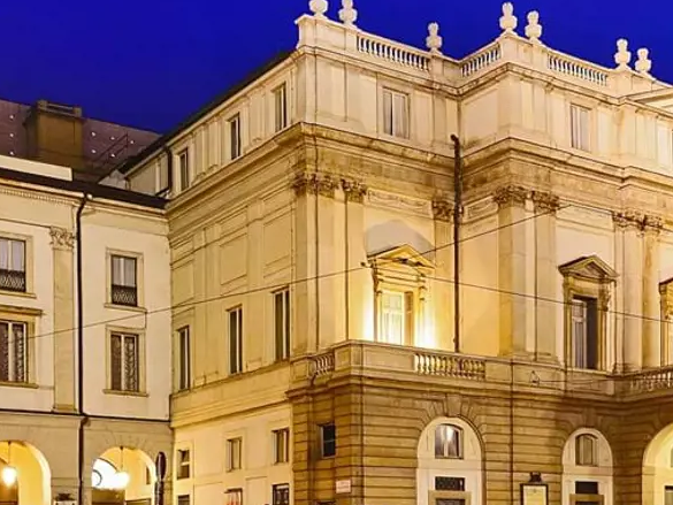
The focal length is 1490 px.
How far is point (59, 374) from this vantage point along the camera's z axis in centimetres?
4755

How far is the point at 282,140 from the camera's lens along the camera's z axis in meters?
44.1

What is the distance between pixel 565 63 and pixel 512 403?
37.1 ft

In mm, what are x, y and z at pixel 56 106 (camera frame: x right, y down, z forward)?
(-11045, -5774, 59231)

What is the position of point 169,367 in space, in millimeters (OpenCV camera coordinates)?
(-5609, 3871, 50305)

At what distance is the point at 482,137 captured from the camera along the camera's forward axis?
4623 centimetres

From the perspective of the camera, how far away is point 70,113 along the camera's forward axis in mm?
59408

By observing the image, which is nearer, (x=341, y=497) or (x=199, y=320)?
(x=341, y=497)

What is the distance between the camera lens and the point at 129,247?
1972 inches

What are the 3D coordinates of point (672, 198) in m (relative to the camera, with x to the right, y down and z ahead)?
(11.07, -1.78, 49.01)

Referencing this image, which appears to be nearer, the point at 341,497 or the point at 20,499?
the point at 341,497

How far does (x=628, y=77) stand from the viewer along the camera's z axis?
48808mm

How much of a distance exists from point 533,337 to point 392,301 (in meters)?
4.37

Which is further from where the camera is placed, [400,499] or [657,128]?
[657,128]

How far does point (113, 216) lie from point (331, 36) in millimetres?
10404

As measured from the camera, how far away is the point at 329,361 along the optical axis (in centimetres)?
4156

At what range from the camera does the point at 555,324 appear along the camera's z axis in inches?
1799

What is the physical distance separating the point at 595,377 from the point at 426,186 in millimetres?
7948

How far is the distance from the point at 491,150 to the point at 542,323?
18.1 ft

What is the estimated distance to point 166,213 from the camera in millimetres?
51085

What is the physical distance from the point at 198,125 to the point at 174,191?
8.61 feet
